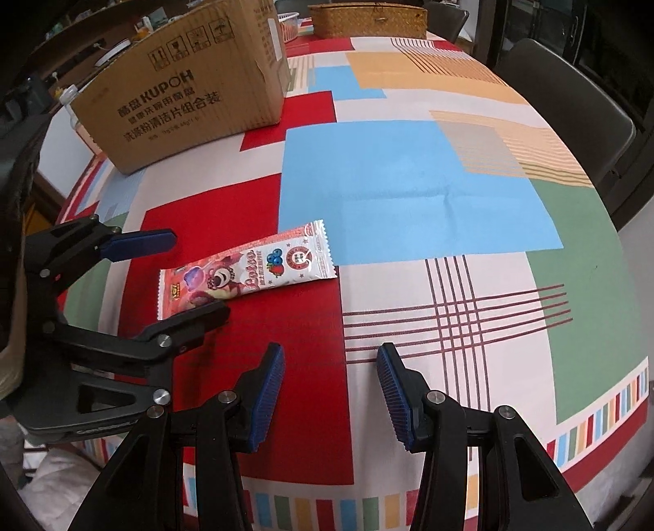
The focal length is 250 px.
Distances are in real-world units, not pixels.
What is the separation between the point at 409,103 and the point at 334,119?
0.090m

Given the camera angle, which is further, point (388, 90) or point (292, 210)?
point (388, 90)

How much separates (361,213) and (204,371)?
0.144 meters

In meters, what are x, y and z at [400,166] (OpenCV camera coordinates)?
(0.055, -0.091, 0.179)

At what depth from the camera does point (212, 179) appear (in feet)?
0.654

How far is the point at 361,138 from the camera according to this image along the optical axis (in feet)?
0.643

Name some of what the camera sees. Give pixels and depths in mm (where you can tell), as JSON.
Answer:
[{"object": "woven basket", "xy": [368, 20]}, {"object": "dark chair", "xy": [568, 106]}, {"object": "snack packet", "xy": [245, 273], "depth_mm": 144}]

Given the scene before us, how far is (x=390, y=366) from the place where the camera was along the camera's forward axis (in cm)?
9.2

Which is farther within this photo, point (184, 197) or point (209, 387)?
point (184, 197)

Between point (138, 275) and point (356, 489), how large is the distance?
0.737 feet

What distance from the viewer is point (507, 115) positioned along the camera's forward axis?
206mm

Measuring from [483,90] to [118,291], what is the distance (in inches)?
19.80

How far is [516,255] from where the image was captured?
141mm

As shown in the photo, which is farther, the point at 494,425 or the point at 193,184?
the point at 193,184

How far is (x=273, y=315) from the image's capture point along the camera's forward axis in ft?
0.473

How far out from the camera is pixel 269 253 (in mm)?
146

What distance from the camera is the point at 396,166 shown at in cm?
17.9

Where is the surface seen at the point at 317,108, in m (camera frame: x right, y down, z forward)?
(-0.014, -0.187, 0.226)
